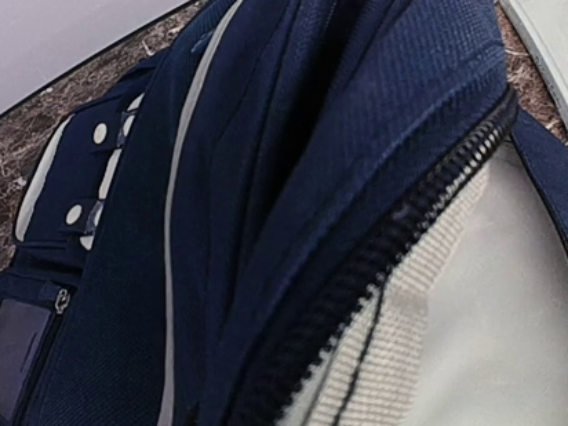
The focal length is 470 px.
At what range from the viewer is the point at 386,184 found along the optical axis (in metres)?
0.064

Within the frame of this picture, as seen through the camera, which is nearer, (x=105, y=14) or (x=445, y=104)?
(x=445, y=104)

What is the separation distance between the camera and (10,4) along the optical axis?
0.409 meters

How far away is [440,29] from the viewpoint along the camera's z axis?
78 mm

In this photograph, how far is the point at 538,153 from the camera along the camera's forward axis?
0.741ft

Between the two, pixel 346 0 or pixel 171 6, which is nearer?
pixel 346 0

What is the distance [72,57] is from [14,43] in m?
0.074

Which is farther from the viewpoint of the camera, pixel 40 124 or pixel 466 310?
pixel 40 124

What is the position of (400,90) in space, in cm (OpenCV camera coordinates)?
(1.9, -1.9, 7.2)

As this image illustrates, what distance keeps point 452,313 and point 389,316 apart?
200 mm

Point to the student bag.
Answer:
[321, 181]

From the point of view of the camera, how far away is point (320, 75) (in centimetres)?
10.3

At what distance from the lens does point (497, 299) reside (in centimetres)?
23.5

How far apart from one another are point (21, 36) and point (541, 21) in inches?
21.12

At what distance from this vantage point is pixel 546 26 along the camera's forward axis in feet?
1.176

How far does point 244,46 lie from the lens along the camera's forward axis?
125 mm

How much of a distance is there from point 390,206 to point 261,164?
38 mm

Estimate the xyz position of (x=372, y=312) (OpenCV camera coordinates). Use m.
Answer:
(0.011, 0.013, 0.058)
